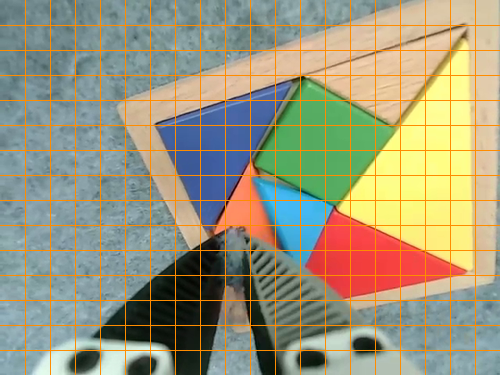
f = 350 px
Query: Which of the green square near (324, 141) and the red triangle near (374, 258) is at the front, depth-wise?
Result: the green square
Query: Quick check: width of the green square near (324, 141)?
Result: 3.6 cm
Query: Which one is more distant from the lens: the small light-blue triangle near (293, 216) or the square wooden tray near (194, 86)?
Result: the small light-blue triangle
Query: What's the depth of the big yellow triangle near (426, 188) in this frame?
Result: 13.0 cm
